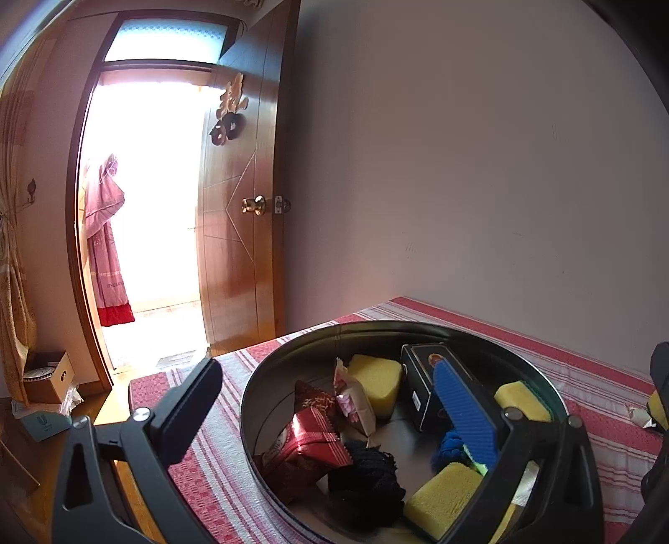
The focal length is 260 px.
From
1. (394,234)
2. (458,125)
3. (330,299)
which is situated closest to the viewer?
(458,125)

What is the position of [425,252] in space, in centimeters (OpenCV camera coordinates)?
(21.9, -7.5, 53.7)

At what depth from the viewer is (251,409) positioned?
178 mm

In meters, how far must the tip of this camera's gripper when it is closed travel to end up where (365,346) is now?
0.165

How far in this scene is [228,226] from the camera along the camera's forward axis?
94.7cm

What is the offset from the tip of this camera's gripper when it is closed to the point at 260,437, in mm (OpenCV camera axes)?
(-56, 93, 55)

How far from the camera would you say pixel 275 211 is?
2.390ft

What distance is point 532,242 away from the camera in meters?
0.357

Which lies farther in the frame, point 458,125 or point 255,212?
point 255,212

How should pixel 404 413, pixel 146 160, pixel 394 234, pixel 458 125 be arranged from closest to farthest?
pixel 404 413 < pixel 458 125 < pixel 394 234 < pixel 146 160

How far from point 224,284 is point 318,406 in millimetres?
1013

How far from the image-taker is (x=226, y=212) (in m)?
0.951

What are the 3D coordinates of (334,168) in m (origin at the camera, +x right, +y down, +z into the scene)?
(0.020, -0.336, 0.677)

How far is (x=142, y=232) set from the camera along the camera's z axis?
5.997 feet

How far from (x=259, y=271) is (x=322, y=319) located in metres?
0.261

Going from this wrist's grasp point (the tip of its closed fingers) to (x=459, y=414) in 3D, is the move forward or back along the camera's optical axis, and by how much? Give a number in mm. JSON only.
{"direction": "back", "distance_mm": 51}

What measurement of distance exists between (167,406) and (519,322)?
1.802ft

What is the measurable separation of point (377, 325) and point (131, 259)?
239.7 cm

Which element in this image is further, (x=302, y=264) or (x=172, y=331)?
(x=172, y=331)

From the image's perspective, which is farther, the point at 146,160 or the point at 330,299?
the point at 146,160

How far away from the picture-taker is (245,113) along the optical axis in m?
0.755

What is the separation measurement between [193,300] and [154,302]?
0.451 metres

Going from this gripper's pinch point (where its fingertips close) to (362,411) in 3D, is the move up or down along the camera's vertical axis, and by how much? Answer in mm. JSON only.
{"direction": "down", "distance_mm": 52}

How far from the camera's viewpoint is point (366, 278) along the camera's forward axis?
2.215 feet

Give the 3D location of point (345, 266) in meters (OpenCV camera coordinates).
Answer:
(0.053, -0.057, 0.717)

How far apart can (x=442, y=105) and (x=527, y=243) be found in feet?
1.117

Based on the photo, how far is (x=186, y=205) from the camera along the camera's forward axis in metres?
2.078
